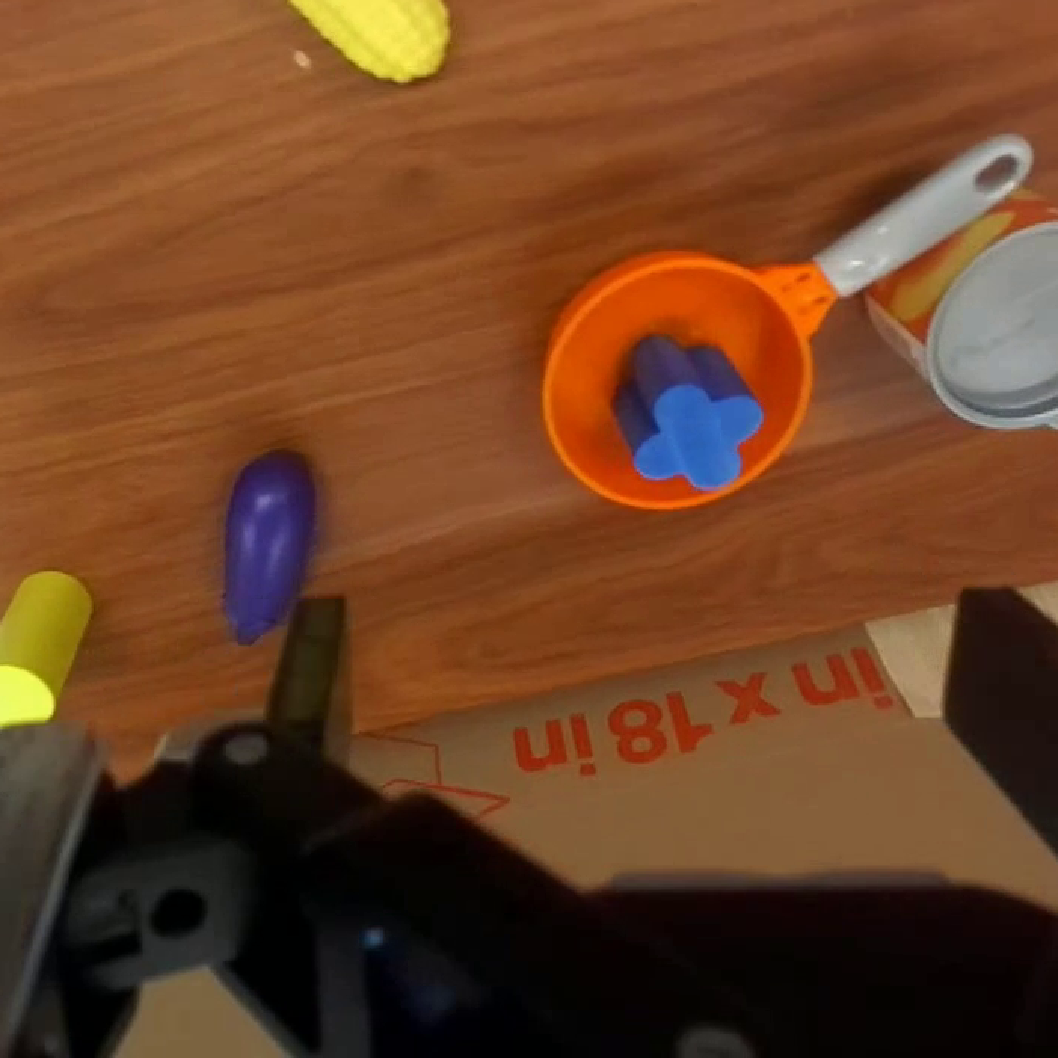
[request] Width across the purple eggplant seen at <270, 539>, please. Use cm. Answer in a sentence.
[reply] The physical width of the purple eggplant seen at <270, 539> comes out to 3cm.
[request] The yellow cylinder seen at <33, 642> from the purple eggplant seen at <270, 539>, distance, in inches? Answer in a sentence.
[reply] A string stretched from the yellow cylinder seen at <33, 642> to the purple eggplant seen at <270, 539> would measure 4in.
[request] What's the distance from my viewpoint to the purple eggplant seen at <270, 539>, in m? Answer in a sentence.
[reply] From where the picture was taken, the purple eggplant seen at <270, 539> is about 0.41m away.
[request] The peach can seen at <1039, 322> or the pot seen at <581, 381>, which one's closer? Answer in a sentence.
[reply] Between the pot seen at <581, 381> and the peach can seen at <1039, 322>, the lens is nearest to the peach can.
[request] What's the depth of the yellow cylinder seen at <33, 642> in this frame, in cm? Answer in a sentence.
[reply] From where the picture was taken, the yellow cylinder seen at <33, 642> is about 42cm away.
